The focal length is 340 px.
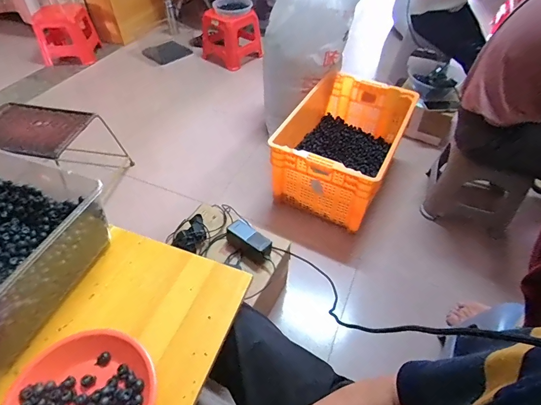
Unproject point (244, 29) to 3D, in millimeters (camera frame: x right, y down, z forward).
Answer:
(-160, -1070, 2119)

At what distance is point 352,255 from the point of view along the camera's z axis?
137.7 centimetres

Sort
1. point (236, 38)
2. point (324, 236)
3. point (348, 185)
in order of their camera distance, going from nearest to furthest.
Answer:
point (348, 185) → point (324, 236) → point (236, 38)

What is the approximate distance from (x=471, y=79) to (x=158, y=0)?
231.5cm

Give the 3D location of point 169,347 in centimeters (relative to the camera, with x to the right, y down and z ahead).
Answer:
(-15.6, 22.3, 52.6)

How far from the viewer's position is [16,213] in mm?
623

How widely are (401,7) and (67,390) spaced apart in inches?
86.80

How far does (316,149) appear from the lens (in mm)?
1475

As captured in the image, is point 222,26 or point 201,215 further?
point 222,26

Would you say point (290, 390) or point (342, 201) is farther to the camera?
point (342, 201)

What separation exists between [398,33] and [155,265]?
2.062 metres

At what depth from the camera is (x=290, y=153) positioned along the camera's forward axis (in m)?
1.114

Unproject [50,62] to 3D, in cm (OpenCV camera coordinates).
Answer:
(-134.0, -85.4, 208.3)

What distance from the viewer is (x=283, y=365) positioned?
1.861 feet

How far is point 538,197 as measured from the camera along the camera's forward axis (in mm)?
1524

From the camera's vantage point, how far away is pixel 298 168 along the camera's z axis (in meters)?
1.188

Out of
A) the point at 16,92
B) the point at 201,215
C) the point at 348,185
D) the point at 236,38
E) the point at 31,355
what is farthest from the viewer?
the point at 236,38

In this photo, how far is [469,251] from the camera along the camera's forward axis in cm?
133.5

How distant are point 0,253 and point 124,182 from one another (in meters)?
0.848

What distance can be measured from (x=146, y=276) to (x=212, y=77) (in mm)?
1895

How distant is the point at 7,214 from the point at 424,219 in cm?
128.9

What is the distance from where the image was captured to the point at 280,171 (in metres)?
1.244

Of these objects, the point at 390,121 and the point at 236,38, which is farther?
the point at 236,38
